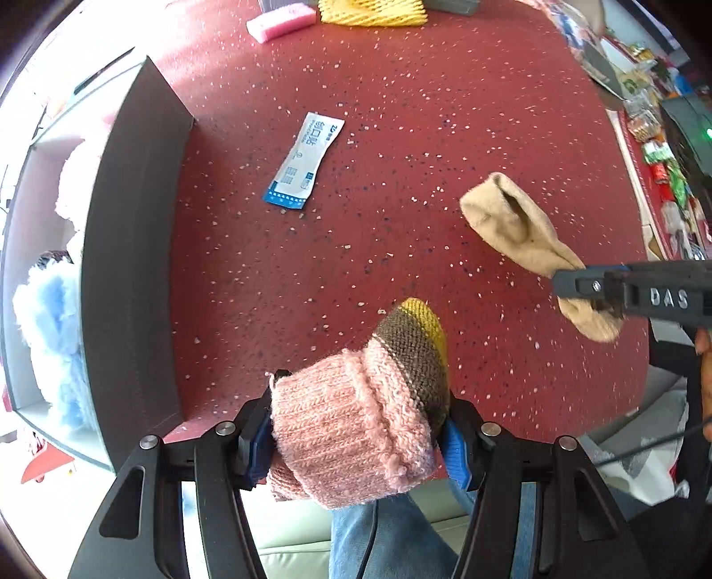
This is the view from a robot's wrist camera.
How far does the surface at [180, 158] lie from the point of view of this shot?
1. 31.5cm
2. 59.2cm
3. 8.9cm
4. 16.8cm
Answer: 4
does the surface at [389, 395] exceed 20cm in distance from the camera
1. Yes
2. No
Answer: 2
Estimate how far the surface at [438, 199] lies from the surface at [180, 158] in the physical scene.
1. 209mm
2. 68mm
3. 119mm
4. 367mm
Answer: 1
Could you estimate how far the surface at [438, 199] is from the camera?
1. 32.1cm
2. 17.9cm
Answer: 2
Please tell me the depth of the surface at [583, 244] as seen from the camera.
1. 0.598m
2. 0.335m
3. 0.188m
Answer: 3
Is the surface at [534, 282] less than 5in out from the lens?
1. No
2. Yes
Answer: 1
